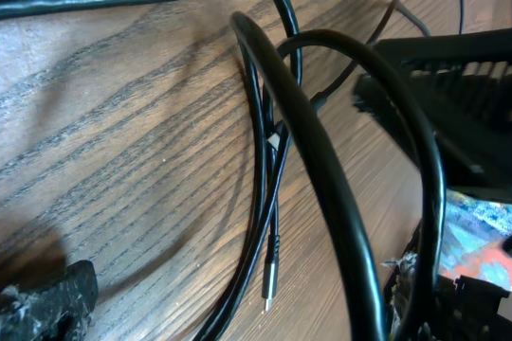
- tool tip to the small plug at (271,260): 0.09 m
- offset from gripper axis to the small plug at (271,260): right: 0.01 m; down: 0.05 m
